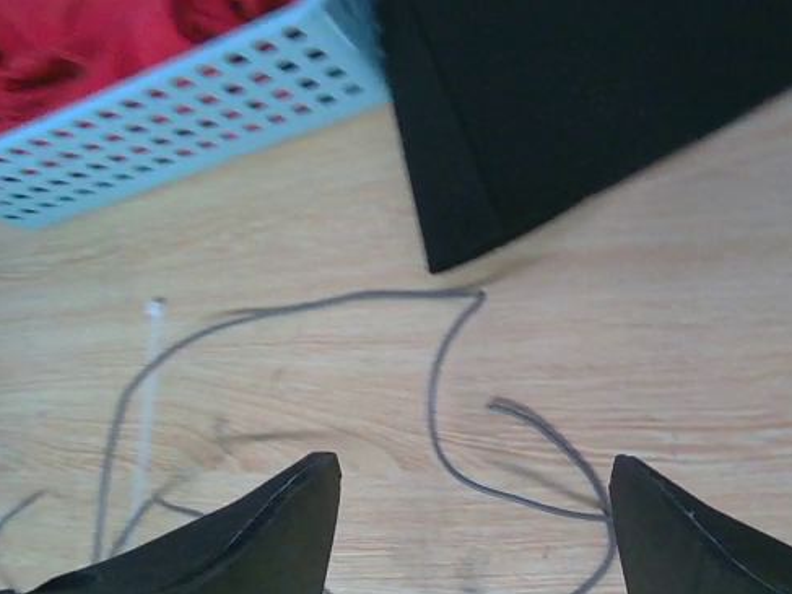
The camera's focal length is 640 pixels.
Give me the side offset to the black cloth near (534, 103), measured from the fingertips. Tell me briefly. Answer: Something like 23mm to the right.
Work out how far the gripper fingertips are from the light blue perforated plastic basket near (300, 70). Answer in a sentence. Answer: It measures 226mm.
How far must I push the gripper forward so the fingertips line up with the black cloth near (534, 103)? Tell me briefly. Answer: About 193mm.
